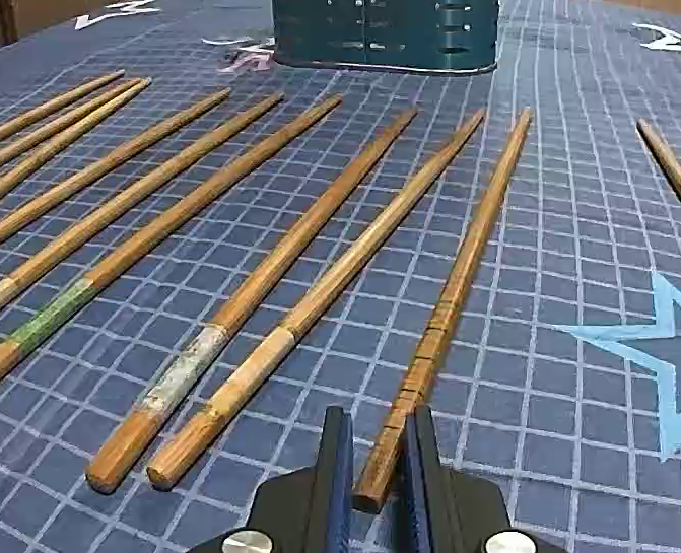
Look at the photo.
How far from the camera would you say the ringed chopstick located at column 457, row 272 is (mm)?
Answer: 182 mm
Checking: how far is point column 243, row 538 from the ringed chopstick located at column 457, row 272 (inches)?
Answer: 4.7 in
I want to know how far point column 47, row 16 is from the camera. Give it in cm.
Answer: 78.7 cm
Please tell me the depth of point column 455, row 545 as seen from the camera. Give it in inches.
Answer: 3.0 in
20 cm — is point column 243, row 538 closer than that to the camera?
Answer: yes
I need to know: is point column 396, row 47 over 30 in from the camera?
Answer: no
